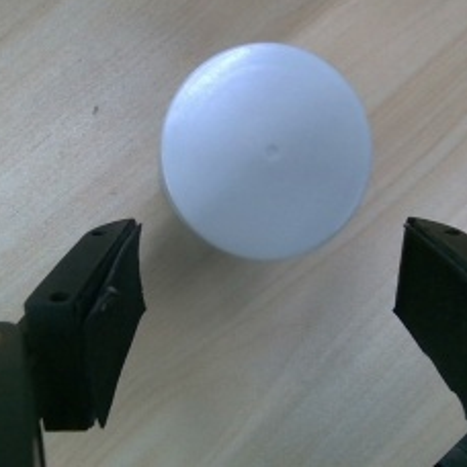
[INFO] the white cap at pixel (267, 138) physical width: 3.9 centimetres
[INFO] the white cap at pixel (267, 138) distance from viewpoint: 8.1 centimetres
